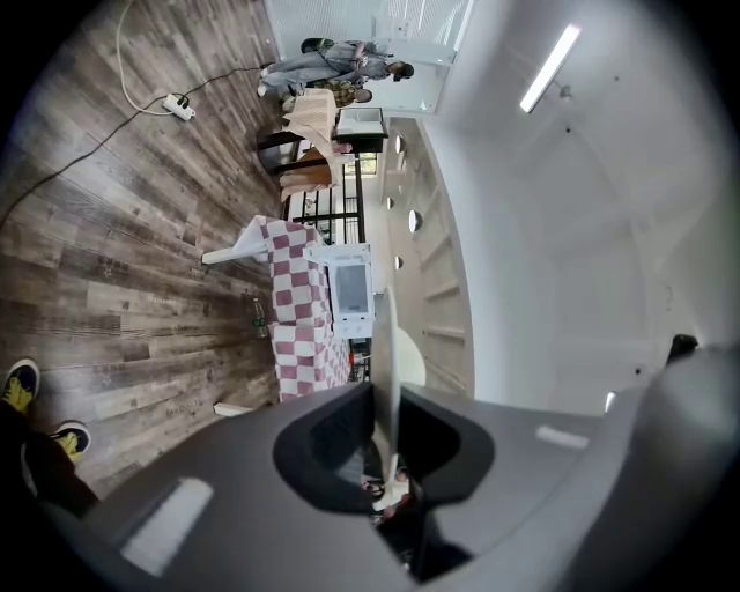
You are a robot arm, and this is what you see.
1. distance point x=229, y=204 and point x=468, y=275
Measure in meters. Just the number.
2.47
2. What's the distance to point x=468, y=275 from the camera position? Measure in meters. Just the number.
1.93
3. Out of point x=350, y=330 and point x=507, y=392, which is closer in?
point x=350, y=330
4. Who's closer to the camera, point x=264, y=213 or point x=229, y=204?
point x=229, y=204
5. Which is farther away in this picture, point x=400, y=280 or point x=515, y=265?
point x=400, y=280
